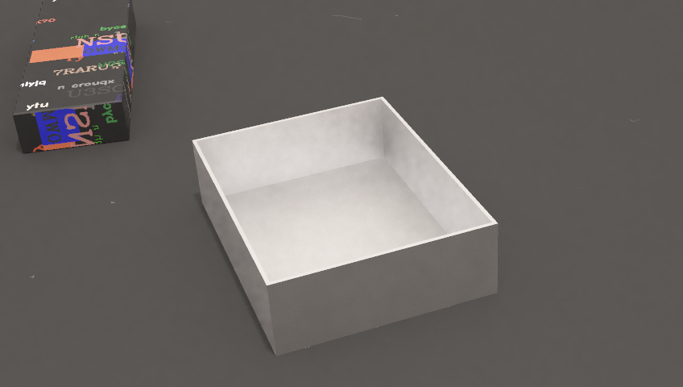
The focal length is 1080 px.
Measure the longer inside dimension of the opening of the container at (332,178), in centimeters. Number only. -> 12.5
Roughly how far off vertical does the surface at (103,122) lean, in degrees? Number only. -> 0
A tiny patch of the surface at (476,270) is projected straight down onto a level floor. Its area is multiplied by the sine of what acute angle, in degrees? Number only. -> 0
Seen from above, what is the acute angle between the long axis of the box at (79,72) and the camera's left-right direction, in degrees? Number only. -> 82
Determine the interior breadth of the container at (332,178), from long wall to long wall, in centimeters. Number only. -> 9.6
